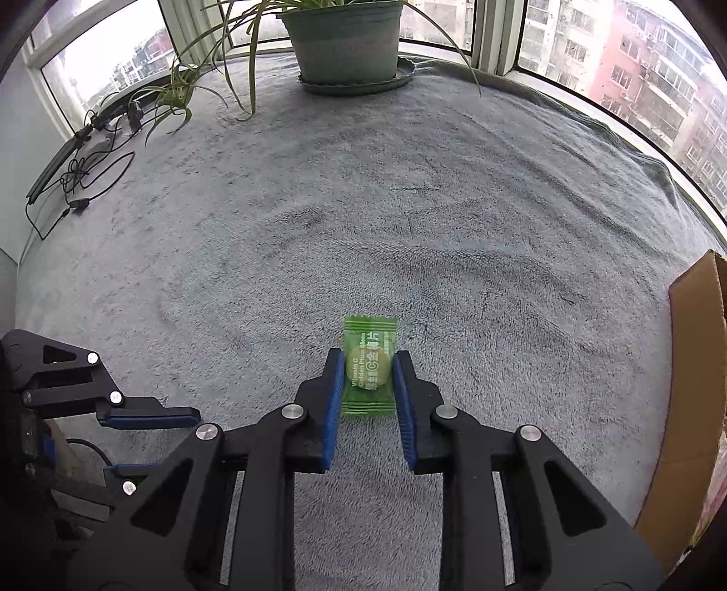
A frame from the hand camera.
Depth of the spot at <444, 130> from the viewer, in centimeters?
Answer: Its depth is about 22.3 cm.
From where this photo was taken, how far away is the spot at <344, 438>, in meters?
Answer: Estimated at 0.119 m.
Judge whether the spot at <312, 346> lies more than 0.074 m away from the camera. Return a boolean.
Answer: True
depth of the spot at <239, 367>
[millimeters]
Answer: 138 mm, roughly.
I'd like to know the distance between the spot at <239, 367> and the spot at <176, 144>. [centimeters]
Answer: Approximately 32.0 cm.
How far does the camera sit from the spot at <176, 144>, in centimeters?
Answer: Maybe 27.1 cm.
